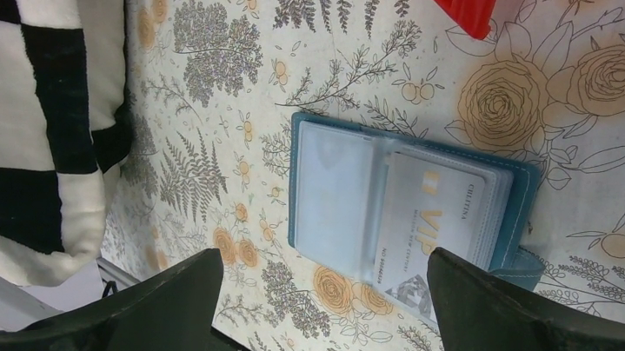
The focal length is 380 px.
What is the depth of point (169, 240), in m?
0.474
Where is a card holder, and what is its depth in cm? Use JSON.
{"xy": [341, 149], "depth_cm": 22.8}
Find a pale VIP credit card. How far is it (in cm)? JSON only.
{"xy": [433, 199], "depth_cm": 19.3}
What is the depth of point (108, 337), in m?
0.073
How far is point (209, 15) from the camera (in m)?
0.305
